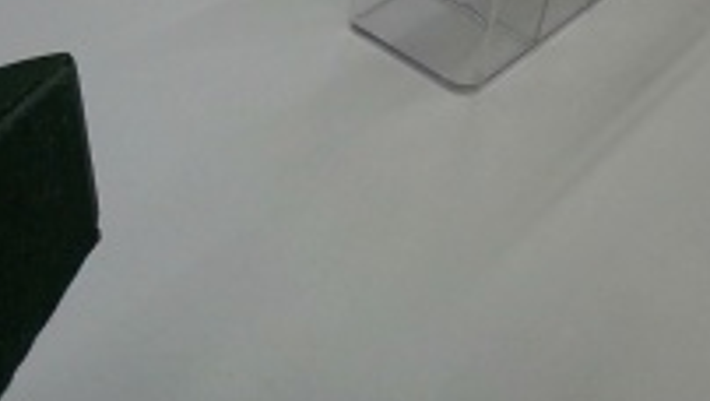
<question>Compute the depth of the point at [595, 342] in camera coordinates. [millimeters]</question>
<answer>202 millimeters</answer>
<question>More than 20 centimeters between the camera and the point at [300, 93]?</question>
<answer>Yep</answer>
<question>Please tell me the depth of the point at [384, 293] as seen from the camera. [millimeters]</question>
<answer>211 millimeters</answer>
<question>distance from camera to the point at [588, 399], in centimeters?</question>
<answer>19.2 centimeters</answer>
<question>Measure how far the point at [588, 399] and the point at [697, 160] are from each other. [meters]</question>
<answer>0.103 meters</answer>
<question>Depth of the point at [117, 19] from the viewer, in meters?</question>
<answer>0.289 meters</answer>
